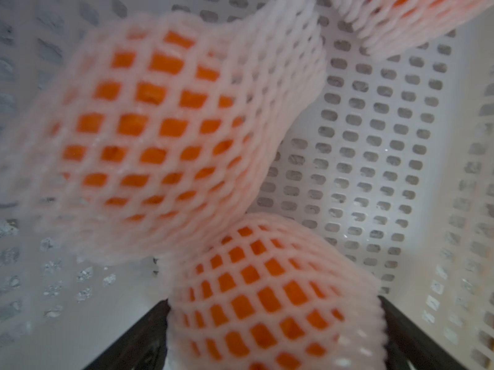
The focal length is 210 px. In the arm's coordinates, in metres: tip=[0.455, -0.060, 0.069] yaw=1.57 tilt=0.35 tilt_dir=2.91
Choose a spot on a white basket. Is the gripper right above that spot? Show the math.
White basket: pixel (416, 158)
Where the gripper would land: (266, 257)
Offset right in the image ≈ 0.099 m
Offset up in the image ≈ 0.063 m
Image right, in the arm's axes = (cos(yaw), sin(yaw)) = (cos(1.57), sin(1.57)) = (0.001, 1.000)
Image up, in the arm's axes = (-sin(yaw), cos(yaw)) = (-1.000, 0.001)
Move = offset right * image right + offset up * image up = 0.099 * (0.001, 1.000) + 0.063 * (-1.000, 0.001) = (-0.063, 0.099) m
Goal = tip + move = (0.455, -0.060) + (-0.063, 0.099) = (0.392, 0.039) m
Distance to move = sqrt((-0.063)^2 + 0.099^2) = 0.117 m
Lined up (within 0.02 m)? 0.117 >= 0.02, so no
